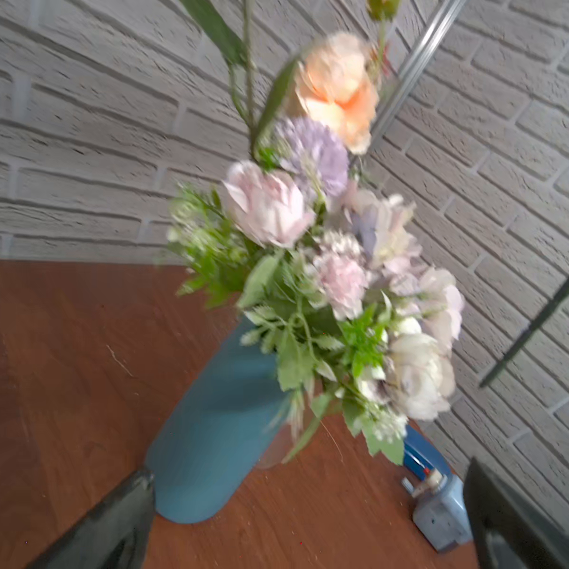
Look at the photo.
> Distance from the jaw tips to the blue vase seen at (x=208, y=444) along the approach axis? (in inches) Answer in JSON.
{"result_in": 5.1}
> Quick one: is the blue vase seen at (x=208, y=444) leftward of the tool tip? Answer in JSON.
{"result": true}
